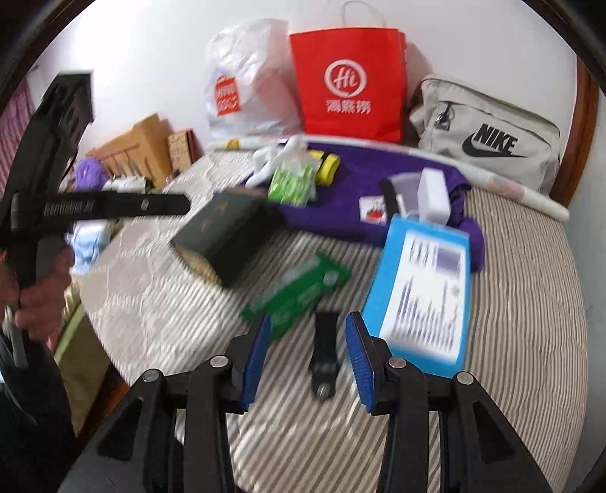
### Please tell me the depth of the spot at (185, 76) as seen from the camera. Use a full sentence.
The scene depth at the spot at (185, 76) is 565 millimetres.

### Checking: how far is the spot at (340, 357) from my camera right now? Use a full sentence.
Measured from the camera, the spot at (340, 357) is 201 millimetres away.

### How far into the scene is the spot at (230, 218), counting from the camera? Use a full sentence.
The spot at (230, 218) sits 254 millimetres from the camera.

